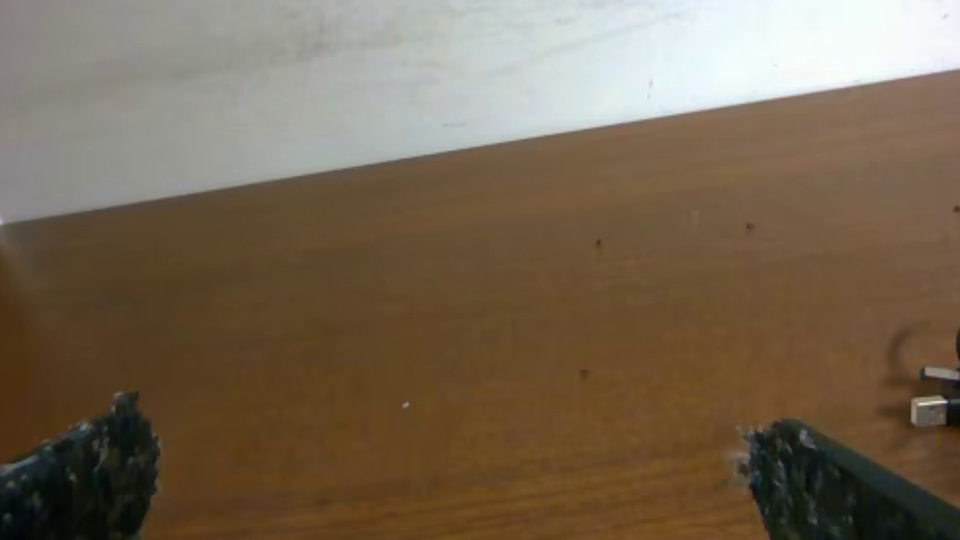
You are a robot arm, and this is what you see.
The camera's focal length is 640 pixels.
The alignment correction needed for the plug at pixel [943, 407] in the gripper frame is 20.9 cm to the right and 12.2 cm down.
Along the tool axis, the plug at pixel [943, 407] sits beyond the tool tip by 14.2 cm.
